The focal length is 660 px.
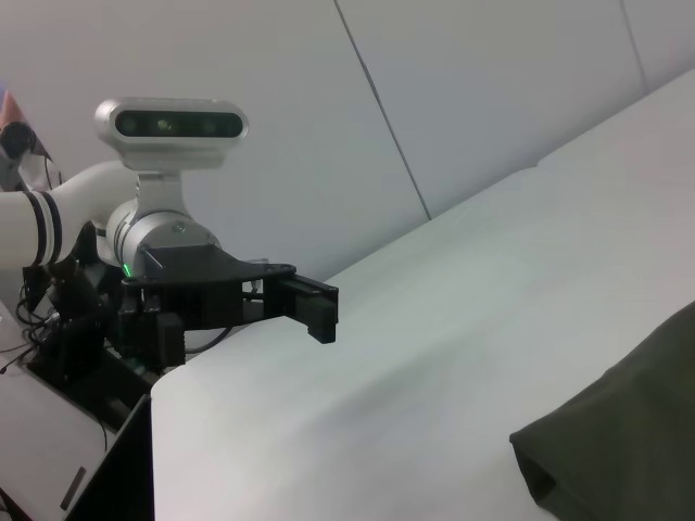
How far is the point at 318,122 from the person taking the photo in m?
0.87

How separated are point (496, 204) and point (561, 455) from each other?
1.768ft

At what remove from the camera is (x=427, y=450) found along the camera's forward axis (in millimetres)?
482

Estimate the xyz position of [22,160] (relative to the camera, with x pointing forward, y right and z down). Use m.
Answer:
(1.575, -0.785, -0.244)

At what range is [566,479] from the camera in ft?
1.18

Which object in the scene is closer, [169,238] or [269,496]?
[169,238]

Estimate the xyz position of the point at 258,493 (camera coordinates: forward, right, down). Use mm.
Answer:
(533, -76, 186)

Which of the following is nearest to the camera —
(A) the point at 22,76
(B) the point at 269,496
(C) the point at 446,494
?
(C) the point at 446,494

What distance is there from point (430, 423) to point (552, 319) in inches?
5.62

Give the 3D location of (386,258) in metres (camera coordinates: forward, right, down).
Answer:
(0.883, 0.044, -0.005)

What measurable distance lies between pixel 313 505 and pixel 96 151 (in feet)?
1.71

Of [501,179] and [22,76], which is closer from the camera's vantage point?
[22,76]

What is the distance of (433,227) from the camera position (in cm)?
90.4

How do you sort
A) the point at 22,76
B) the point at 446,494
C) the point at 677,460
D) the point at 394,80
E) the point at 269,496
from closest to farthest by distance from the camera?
the point at 677,460, the point at 446,494, the point at 269,496, the point at 22,76, the point at 394,80

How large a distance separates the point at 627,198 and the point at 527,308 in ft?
0.68

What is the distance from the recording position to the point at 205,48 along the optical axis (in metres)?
0.80

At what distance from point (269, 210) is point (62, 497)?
57.20 inches

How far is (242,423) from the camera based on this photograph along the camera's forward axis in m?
0.65

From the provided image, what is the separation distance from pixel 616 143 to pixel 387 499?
0.61 meters

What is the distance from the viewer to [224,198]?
2.816 feet

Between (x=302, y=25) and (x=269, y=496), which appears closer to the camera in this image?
(x=269, y=496)

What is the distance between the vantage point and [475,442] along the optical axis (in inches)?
18.37

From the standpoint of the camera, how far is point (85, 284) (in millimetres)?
1670
